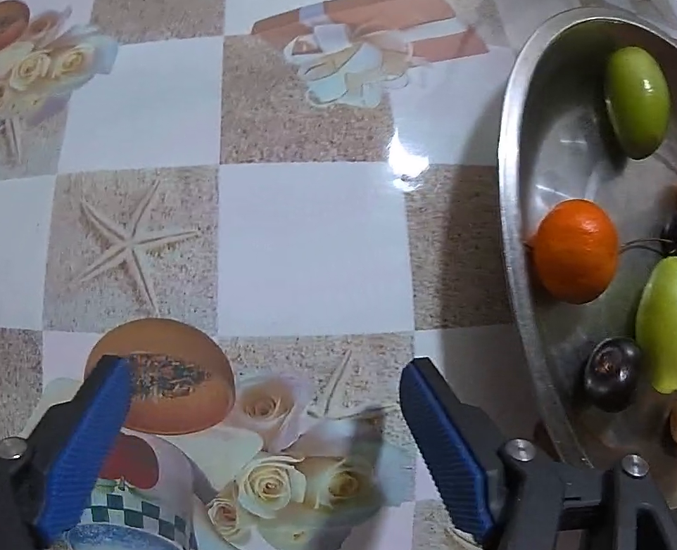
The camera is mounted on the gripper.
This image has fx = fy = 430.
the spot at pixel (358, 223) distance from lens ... 6.0 inches
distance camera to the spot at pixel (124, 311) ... 5.3 inches
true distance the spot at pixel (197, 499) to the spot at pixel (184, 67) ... 6.5 inches
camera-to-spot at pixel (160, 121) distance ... 5.8 inches
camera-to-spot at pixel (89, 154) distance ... 5.6 inches
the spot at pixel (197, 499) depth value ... 5.0 inches
